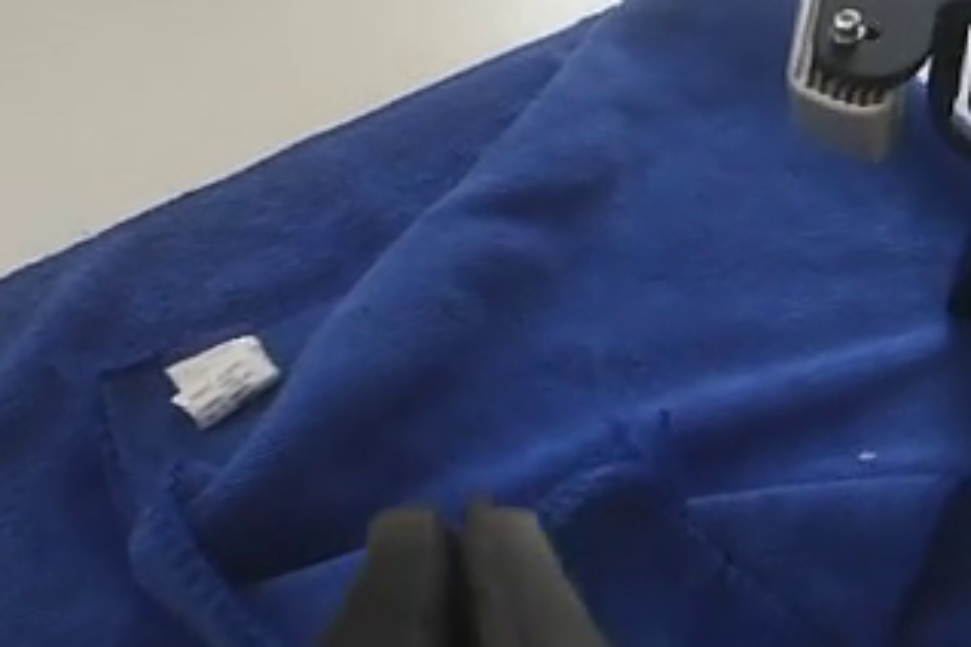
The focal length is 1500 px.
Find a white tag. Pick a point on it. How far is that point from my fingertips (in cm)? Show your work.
Where the fingertips would meet: pixel (455, 619), depth ≈ 12.0 cm
White tag: pixel (218, 379), depth ≈ 40.5 cm
Forward = object depth - fingertip depth = 40.5 - 12.0 = 28.5 cm
Right of the fingertips ≈ -6.0 cm
Down from the fingertips ≈ 1.2 cm
Total distance = √(forward² + right² + down²) = √(28.5² + (-6.0)² + 1.2²) = 29.1 cm
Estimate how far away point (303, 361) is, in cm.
40.6
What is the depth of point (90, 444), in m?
0.393
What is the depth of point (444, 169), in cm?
45.4
